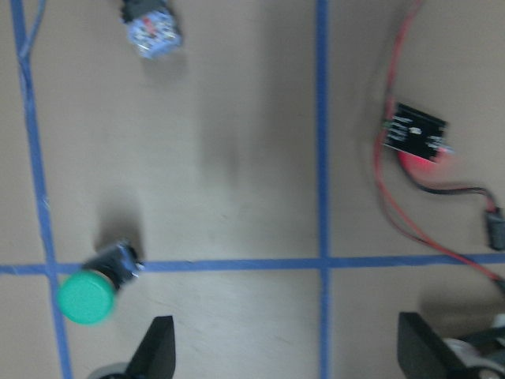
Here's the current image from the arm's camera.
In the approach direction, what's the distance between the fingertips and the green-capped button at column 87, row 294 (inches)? 3.2 in
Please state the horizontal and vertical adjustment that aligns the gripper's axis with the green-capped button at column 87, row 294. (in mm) Left by 125 mm; down by 21 mm
